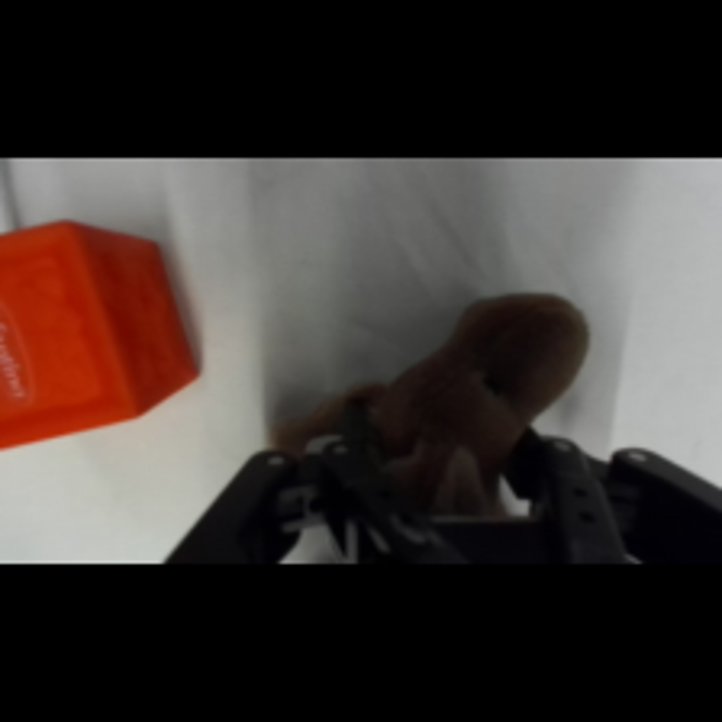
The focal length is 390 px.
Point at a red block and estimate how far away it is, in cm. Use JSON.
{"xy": [82, 330], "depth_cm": 10.0}
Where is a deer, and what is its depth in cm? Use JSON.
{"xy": [485, 378], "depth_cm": 12.2}
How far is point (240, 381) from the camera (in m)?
0.15
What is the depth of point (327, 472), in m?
0.10
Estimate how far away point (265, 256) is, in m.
0.15
